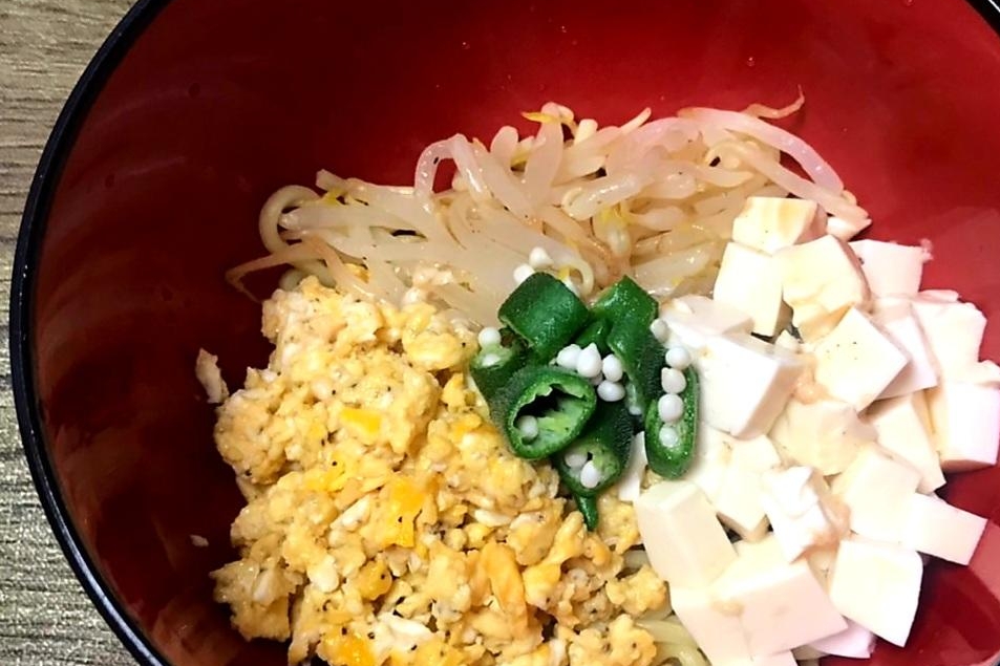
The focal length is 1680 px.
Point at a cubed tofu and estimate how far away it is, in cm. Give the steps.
Pixel: (775, 599)
Opposite edges: (731, 564), (822, 637)
Span in the image = sqrt((822 - 731)^2 + (637 - 564)^2) = 117 px
Physical span: about 1.5 cm
Depth = focal length * physical span / span in the image = 1680 * 1.5 / 117 = 21.5 cm
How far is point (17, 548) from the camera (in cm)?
23.9
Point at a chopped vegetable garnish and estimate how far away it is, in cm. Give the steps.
Pixel: (597, 456)
Opposite edges: (578, 508), (621, 403)
Span in the image = sqrt((621 - 578)^2 + (508 - 403)^2) = 113 px
Physical span: about 1.6 cm
Depth = focal length * physical span / span in the image = 1680 * 1.6 / 113 = 23.8 cm
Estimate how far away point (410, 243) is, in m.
0.248
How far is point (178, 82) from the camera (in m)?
0.230
